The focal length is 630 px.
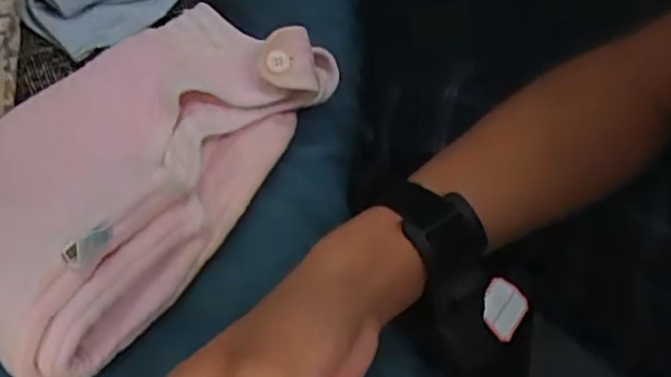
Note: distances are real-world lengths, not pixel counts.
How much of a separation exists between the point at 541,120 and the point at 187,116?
201 mm

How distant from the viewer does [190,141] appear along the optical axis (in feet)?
1.197

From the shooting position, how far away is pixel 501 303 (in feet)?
1.071

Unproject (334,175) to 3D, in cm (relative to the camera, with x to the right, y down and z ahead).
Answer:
(-0.1, -0.8, 41.4)

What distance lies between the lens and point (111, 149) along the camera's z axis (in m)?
0.354

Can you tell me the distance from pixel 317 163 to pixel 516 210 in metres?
0.137

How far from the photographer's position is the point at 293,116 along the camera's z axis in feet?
1.360

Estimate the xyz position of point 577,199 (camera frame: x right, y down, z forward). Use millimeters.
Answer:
(131, 6, 351)

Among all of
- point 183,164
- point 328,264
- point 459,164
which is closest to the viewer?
point 328,264

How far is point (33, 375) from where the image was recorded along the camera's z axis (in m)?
0.287

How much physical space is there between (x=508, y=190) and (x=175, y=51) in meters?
0.218

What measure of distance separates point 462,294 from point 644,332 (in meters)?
0.156

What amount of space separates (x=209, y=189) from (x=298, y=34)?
11.6cm

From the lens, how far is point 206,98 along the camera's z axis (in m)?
0.380

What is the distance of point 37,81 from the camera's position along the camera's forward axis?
1.362 ft

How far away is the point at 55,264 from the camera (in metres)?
0.291

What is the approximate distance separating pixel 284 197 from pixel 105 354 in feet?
0.453

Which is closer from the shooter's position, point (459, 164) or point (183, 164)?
point (459, 164)

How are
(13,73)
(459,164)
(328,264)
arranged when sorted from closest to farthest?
(328,264), (459,164), (13,73)

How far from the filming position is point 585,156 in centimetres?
34.4

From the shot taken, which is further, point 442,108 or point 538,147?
point 442,108

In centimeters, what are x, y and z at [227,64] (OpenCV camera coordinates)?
(-6.9, -8.0, 39.8)

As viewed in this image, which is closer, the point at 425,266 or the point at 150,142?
the point at 425,266
